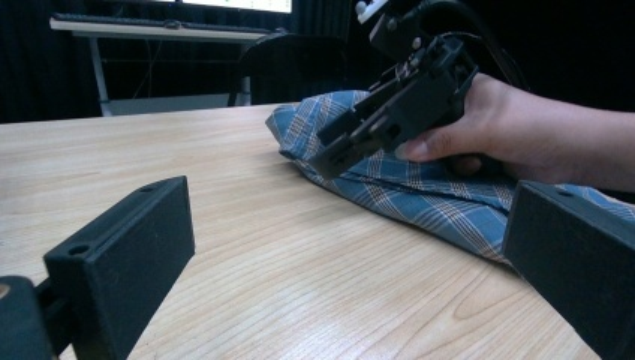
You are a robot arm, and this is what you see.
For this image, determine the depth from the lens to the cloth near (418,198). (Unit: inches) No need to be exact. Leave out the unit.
10
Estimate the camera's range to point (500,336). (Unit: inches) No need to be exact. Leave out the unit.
6
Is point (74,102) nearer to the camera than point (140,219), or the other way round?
point (140,219)
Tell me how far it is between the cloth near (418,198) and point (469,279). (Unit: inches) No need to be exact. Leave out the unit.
3
